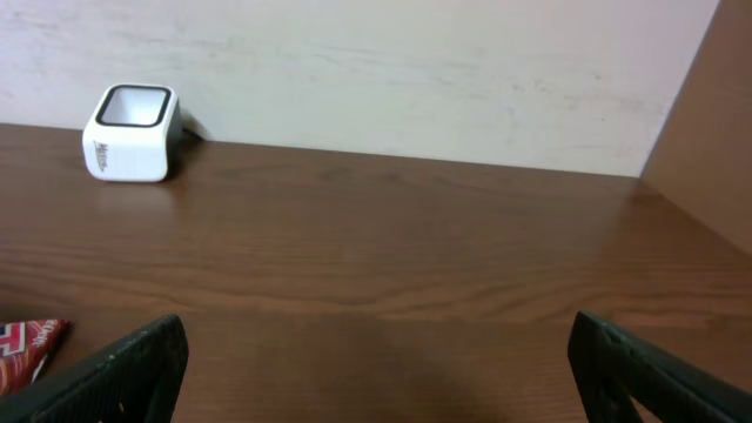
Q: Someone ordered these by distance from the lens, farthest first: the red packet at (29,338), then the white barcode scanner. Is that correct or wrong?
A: wrong
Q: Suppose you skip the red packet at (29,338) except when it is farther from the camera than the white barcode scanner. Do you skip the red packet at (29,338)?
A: yes
